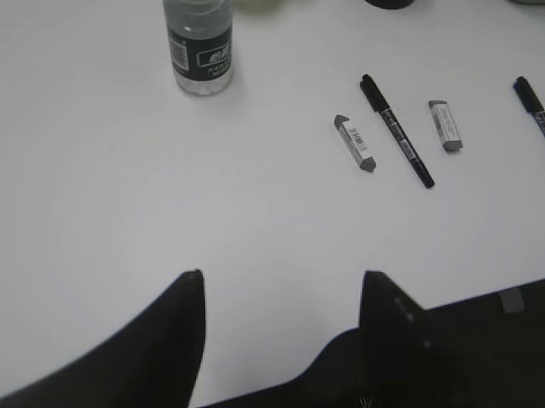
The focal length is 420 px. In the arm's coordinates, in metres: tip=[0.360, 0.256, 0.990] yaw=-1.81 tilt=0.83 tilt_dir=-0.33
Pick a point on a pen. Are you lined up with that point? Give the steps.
Pen: at (396, 130)
Spot straight below the gripper: (247, 363)
Gap right in the picture ≈ 0.140 m
Gap up in the picture ≈ 0.217 m
Picture right, in the arm's axes = (cos(yaw), sin(yaw)) = (cos(-1.81), sin(-1.81)) = (-0.237, -0.972)
Picture up, in the arm's axes = (-sin(yaw), cos(yaw)) = (0.972, -0.237)
Move = gap right * picture right + gap up * picture up = 0.140 * (-0.237, -0.972) + 0.217 * (0.972, -0.237) = (0.178, -0.188) m
Target = tip + move = (0.360, 0.256) + (0.178, -0.188) = (0.538, 0.068) m
Distance to move = sqrt(0.178^2 + (-0.188)^2) = 0.259 m
Lined up (within 0.02 m)? 0.259 >= 0.02, so no
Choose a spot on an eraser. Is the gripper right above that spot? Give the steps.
Eraser: at (355, 143)
Spot straight below the gripper: (247, 363)
Gap right in the picture ≈ 0.095 m
Gap up in the picture ≈ 0.194 m
Picture right, in the arm's axes = (cos(yaw), sin(yaw)) = (cos(-1.81), sin(-1.81)) = (-0.237, -0.972)
Picture up, in the arm's axes = (-sin(yaw), cos(yaw)) = (0.972, -0.237)
Move = gap right * picture right + gap up * picture up = 0.095 * (-0.237, -0.972) + 0.194 * (0.972, -0.237) = (0.166, -0.138) m
Target = tip + move = (0.360, 0.256) + (0.166, -0.138) = (0.526, 0.118) m
Distance to move = sqrt(0.166^2 + (-0.138)^2) = 0.216 m
Lined up (within 0.02 m)? 0.216 >= 0.02, so no
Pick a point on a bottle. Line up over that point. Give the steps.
Bottle: at (198, 48)
Spot straight below the gripper: (247, 363)
Gap right in the picture ≈ -0.055 m
Gap up in the picture ≈ 0.249 m
Picture right, in the arm's axes = (cos(yaw), sin(yaw)) = (cos(-1.81), sin(-1.81)) = (-0.237, -0.972)
Picture up, in the arm's axes = (-sin(yaw), cos(yaw)) = (0.972, -0.237)
Move = gap right * picture right + gap up * picture up = -0.055 * (-0.237, -0.972) + 0.249 * (0.972, -0.237) = (0.255, -0.006) m
Target = tip + move = (0.360, 0.256) + (0.255, -0.006) = (0.615, 0.250) m
Distance to move = sqrt(0.255^2 + (-0.006)^2) = 0.255 m
Lined up before moving (within 0.02 m)? 0.255 >= 0.02, so no
